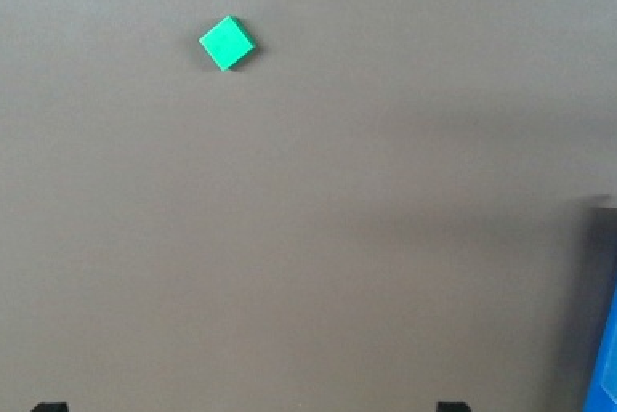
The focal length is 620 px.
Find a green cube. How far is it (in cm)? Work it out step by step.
Pixel: (226, 42)
Opposite edges: (215, 26), (240, 60)
Apparent size = sqrt((240 - 215)^2 + (60 - 26)^2) = 42 px
Actual size: about 3.6 cm
Depth = focal length * actual size / apparent size = 620 * 3.6 / 42 = 53.1 cm
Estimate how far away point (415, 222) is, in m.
0.62
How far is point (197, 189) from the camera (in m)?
0.62
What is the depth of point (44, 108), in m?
0.61
